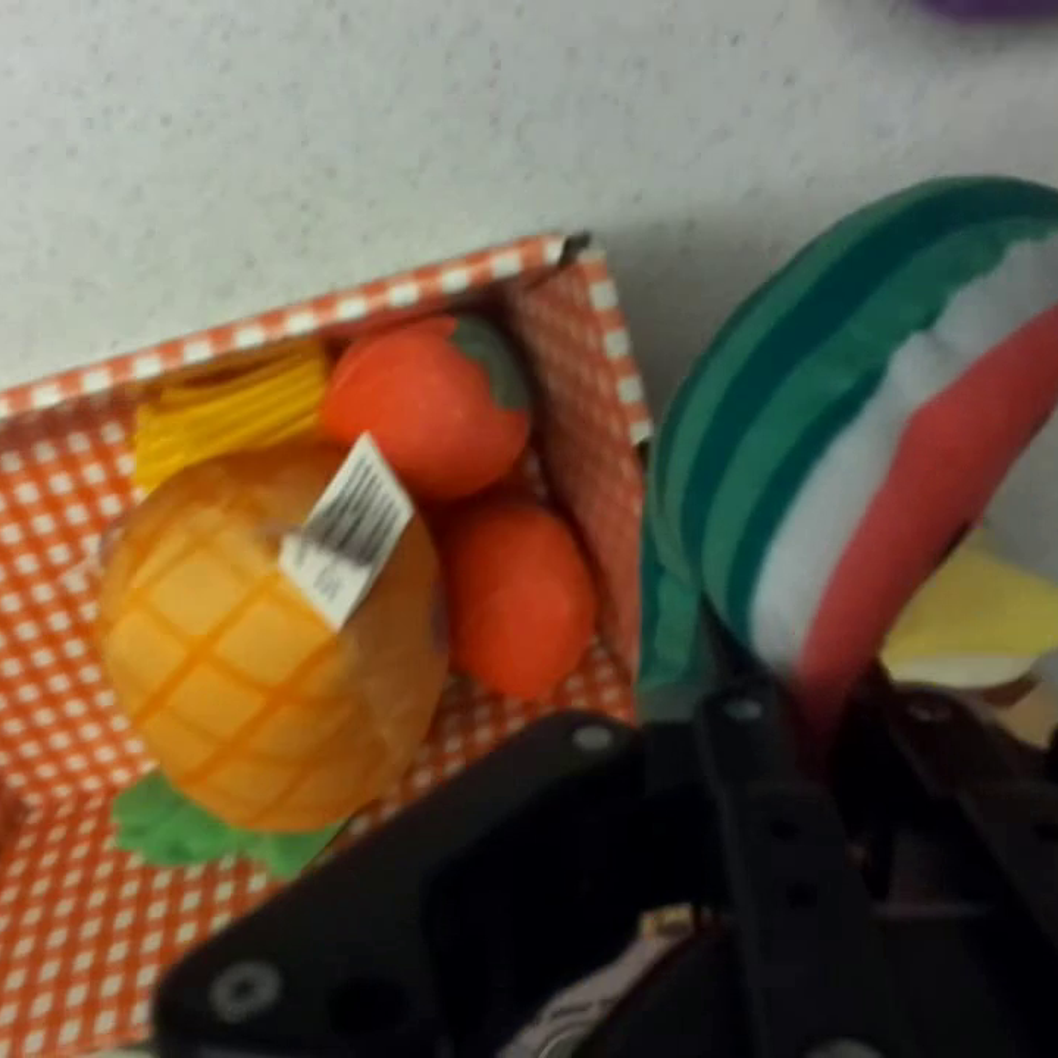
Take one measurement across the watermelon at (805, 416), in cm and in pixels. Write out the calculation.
Physical span ≈ 4.3 cm
Endpoints: (708, 347), (964, 530)
Span in pixels = sqrt((964 - 708)^2 + (530 - 347)^2) = 315 px
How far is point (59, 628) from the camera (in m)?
0.341
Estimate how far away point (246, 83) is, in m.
0.284
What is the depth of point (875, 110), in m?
0.299
